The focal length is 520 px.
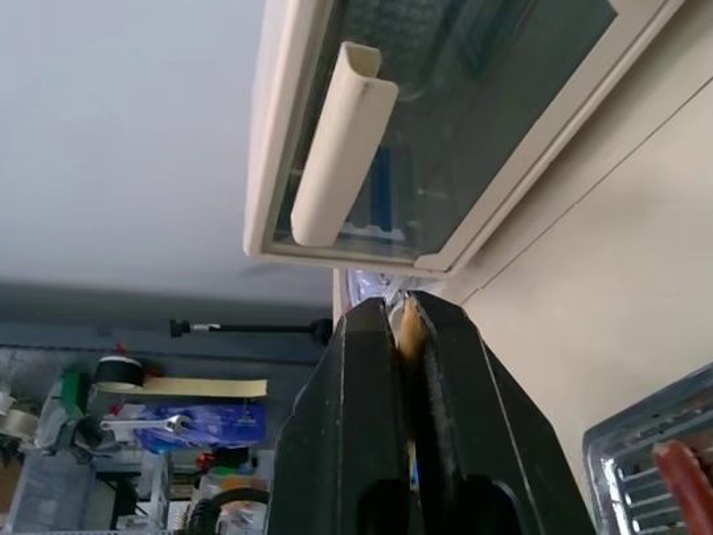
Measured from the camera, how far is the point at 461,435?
0.060 m

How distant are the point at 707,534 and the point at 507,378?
0.166 meters

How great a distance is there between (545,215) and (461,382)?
1.081ft

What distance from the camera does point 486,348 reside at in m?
0.074

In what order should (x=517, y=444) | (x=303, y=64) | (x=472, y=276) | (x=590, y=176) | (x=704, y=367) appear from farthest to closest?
(x=472, y=276) > (x=590, y=176) > (x=303, y=64) > (x=704, y=367) > (x=517, y=444)

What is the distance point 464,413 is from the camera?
2.46 inches

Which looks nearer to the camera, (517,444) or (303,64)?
(517,444)

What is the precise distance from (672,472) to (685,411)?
26mm

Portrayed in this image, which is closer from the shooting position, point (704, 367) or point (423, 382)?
point (423, 382)

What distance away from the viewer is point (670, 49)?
0.905 feet

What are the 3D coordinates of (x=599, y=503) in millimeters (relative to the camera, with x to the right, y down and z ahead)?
(112, 108, 234)

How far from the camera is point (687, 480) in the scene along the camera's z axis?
188mm

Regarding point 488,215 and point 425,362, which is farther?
point 488,215

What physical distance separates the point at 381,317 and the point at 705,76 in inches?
10.22

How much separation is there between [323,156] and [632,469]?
0.202m

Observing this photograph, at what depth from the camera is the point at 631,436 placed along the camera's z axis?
0.226 m

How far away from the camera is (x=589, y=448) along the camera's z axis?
24.7cm

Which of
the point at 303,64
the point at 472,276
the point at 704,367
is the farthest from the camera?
the point at 472,276

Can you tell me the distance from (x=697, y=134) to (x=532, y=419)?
0.830ft

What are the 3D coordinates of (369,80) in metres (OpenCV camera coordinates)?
(0.006, -0.085, 0.236)

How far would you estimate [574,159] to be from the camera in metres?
0.343

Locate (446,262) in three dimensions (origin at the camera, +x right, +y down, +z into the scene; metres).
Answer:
(0.069, -0.003, 0.401)

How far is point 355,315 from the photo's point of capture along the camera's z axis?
0.287 ft
